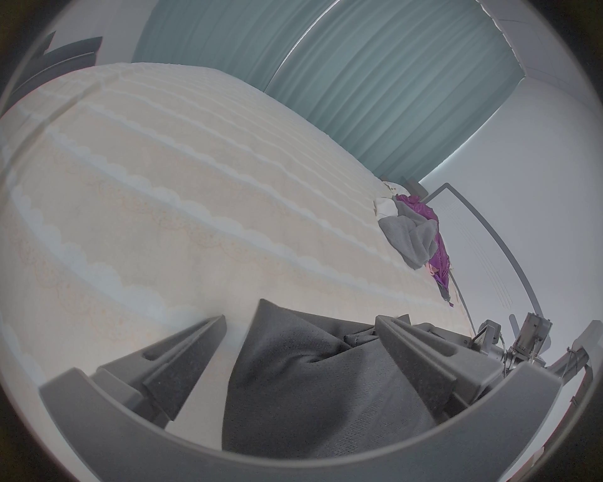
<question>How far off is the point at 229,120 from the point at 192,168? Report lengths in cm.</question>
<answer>19.0 cm</answer>
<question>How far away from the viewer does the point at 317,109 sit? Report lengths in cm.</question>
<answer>109.1 cm</answer>
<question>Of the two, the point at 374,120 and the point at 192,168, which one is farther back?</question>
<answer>the point at 374,120</answer>
